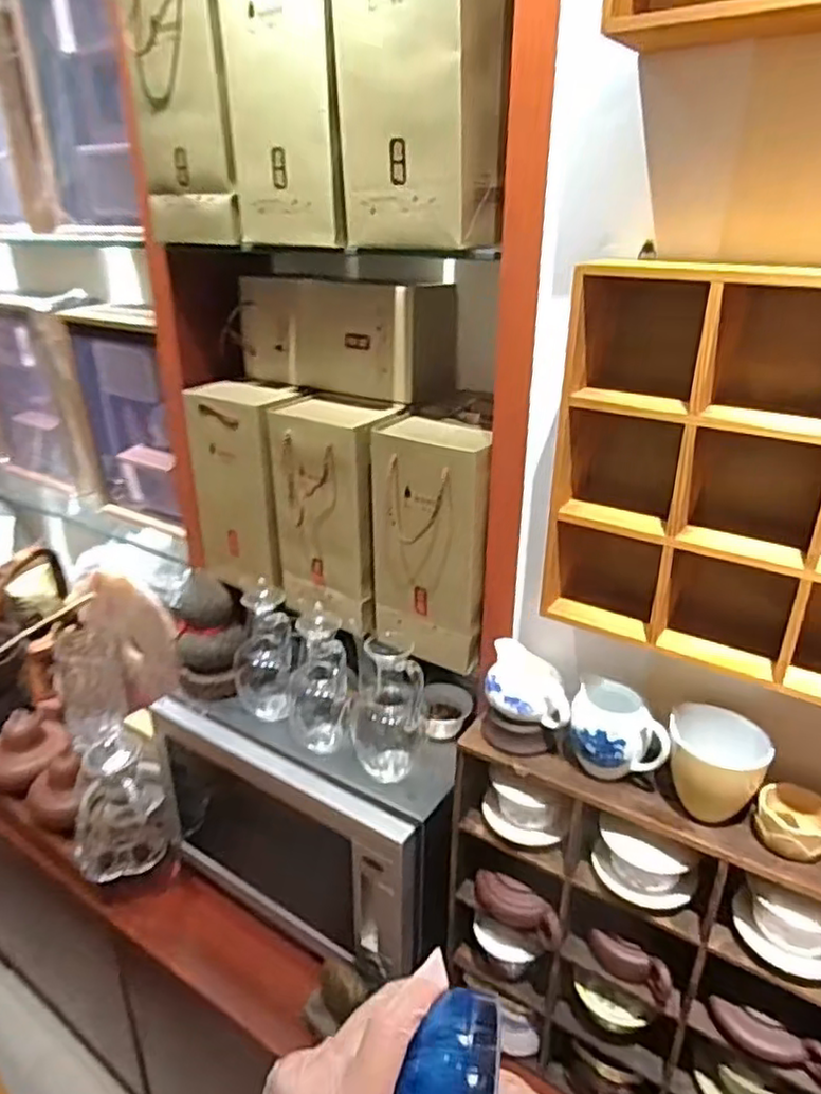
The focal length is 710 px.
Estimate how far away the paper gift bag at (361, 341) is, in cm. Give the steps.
Edges: (240, 336), (457, 346)
Physical size: about 27.4 cm
Apparent size = sqrt((457 - 240)^2 + (346 - 336)^2) = 217 px
Depth = focal length * physical size / apparent size = 710 * 27.4 / 217 = 89.6 cm
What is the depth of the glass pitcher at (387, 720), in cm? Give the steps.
Edges: (398, 649), (380, 784)
Physical size: about 15.8 cm
Apparent size = sqrt((398 - 380)^2 + (784 - 649)^2) = 136 px
Depth = focal length * physical size / apparent size = 710 * 15.8 / 136 = 82.5 cm
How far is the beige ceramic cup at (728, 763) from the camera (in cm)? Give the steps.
Edges: (718, 706), (718, 825)
Physical size: about 10.3 cm
Apparent size = 825 - 706 = 119 px
Depth = focal length * physical size / apparent size = 710 * 10.3 / 119 = 61.5 cm
